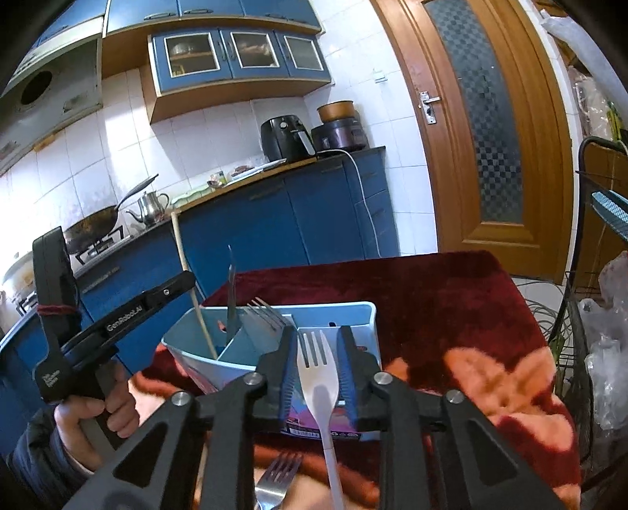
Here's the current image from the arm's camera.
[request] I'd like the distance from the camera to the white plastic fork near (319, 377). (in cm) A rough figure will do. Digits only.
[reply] 14
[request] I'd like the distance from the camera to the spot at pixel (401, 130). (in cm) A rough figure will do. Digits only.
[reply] 115
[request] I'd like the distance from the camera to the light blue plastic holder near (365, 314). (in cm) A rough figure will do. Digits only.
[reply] 17
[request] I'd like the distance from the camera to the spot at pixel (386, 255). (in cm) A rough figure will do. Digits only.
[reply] 149
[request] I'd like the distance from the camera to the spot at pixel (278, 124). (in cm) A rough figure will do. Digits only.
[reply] 104
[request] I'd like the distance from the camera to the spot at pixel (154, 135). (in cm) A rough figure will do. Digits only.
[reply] 88
